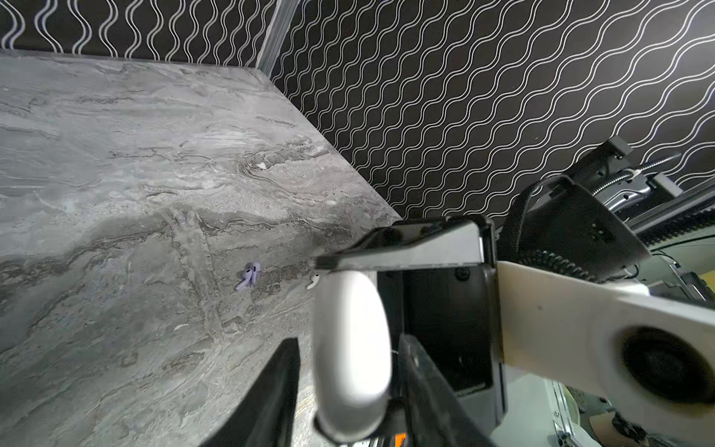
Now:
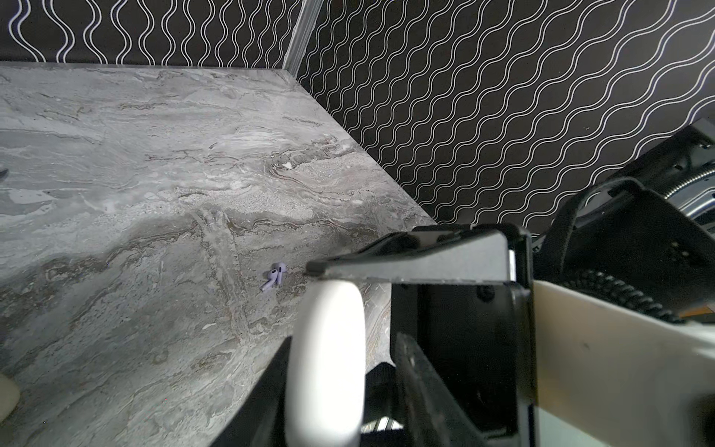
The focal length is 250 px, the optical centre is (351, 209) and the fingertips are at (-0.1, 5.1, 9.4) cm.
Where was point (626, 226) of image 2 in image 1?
[561, 214]
